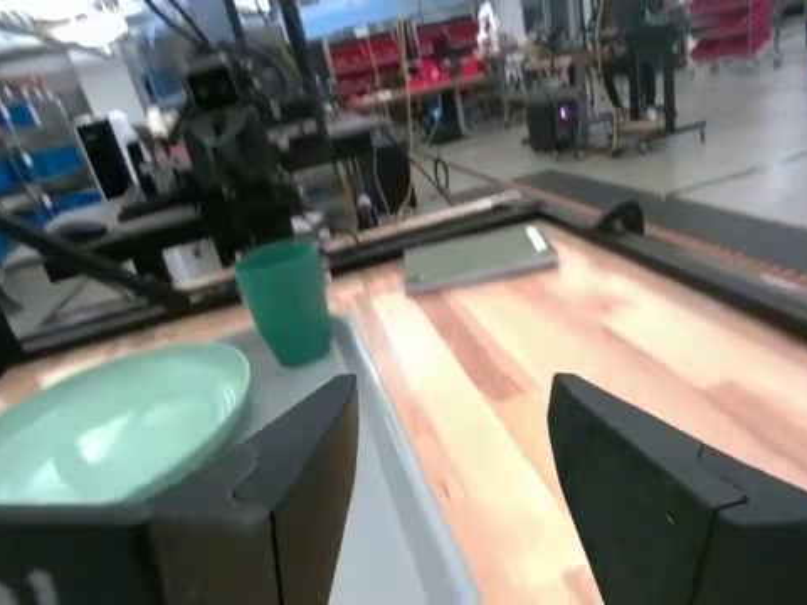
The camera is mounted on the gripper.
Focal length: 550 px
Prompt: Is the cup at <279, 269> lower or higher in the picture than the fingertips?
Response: higher

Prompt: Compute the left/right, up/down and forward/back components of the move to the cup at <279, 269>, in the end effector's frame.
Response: left: 12.0 cm, then down: 8.4 cm, then forward: 36.4 cm

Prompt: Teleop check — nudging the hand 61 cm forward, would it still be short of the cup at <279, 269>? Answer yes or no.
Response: no

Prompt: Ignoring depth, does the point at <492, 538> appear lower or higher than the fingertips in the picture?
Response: lower

